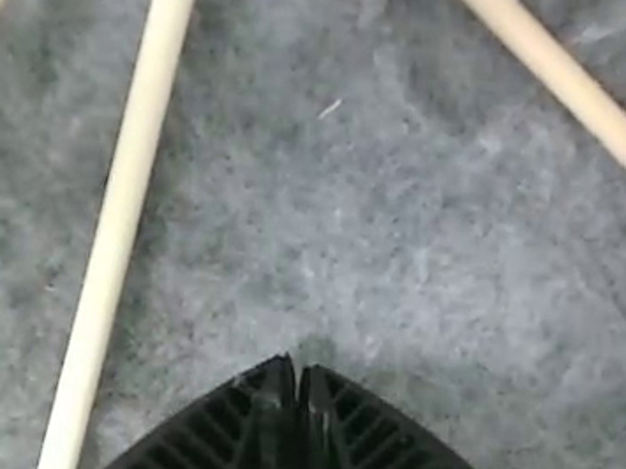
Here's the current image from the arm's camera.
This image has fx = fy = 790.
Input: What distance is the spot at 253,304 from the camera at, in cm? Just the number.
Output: 12.8
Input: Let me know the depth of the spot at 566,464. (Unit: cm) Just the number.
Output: 13.1
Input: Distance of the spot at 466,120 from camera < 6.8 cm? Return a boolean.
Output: false
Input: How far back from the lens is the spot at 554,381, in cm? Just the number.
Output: 13.0
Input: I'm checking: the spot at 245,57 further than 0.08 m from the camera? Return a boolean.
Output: true
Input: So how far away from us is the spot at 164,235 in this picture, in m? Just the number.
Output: 0.127
